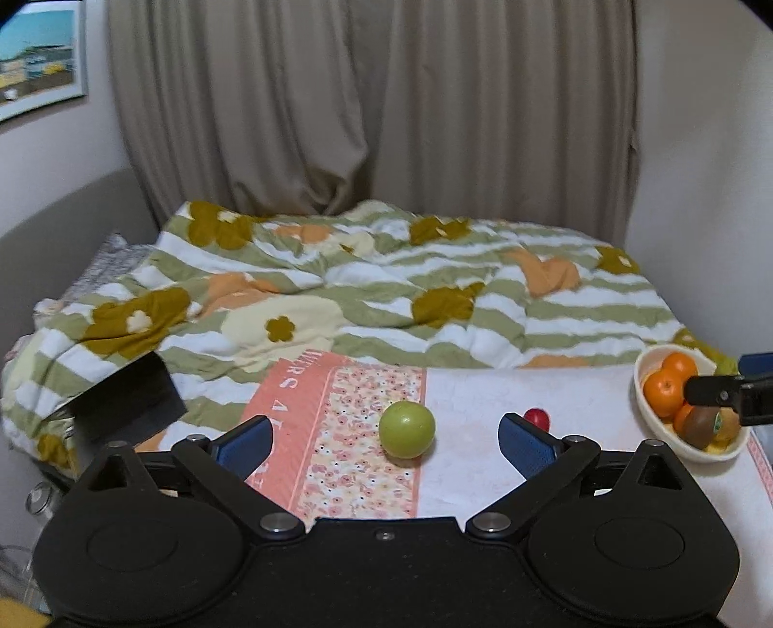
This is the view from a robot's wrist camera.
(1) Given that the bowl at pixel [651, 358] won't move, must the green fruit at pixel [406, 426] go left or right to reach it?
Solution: Right
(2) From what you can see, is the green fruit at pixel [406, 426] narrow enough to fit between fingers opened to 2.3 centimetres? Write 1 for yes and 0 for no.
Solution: 0
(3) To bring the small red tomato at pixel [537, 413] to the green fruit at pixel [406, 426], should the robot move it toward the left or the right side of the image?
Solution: Left
